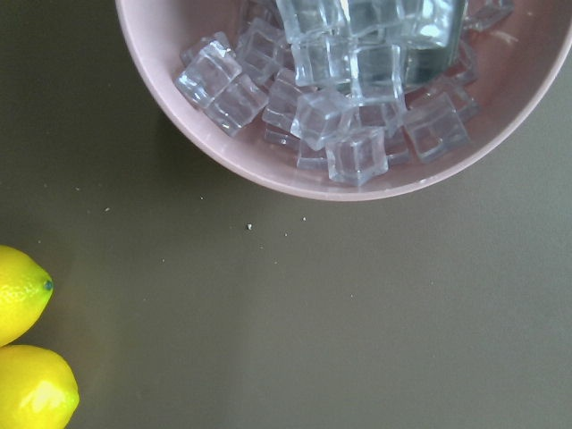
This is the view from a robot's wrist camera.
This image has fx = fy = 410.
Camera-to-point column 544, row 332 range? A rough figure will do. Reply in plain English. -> Around 28 centimetres.
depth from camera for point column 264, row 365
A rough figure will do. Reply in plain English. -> The depth is 29 centimetres.
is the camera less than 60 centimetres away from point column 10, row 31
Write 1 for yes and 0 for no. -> 1
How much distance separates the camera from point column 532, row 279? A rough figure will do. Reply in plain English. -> Depth: 28 centimetres.
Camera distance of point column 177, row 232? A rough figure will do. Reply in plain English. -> Estimated at 29 centimetres.
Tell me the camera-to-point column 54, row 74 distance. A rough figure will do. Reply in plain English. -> Maybe 28 centimetres.
